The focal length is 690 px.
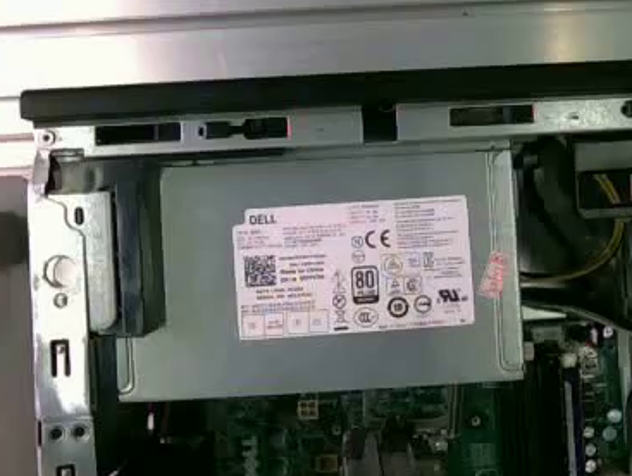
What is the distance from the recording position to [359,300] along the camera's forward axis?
0.226m

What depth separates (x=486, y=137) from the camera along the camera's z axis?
217mm

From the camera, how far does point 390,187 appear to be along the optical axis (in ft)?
0.733

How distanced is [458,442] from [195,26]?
0.887 feet

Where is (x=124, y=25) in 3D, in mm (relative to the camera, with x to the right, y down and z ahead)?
(-108, -120, 381)

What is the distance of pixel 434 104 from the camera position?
21.3 centimetres

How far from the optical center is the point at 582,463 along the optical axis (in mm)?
344

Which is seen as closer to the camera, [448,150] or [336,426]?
[448,150]

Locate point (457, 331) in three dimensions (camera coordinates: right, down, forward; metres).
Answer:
(0.047, 0.031, 0.226)

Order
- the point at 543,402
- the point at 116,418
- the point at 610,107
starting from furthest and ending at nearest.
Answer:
the point at 543,402, the point at 116,418, the point at 610,107

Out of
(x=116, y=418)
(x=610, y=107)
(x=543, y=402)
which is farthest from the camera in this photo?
(x=543, y=402)

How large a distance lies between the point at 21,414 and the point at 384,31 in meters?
0.292

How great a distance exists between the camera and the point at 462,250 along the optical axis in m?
0.225

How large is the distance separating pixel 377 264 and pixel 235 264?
4.7 centimetres

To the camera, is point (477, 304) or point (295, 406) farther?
point (295, 406)

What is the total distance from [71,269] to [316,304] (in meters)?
0.077

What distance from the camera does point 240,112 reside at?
213 millimetres

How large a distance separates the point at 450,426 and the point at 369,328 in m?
0.165

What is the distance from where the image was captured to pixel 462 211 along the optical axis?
0.734ft

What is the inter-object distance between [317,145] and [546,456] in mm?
240

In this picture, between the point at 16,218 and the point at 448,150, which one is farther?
the point at 16,218

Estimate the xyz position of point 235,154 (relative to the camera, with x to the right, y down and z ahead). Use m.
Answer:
(-0.026, -0.027, 0.219)

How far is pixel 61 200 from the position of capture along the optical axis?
0.695 ft
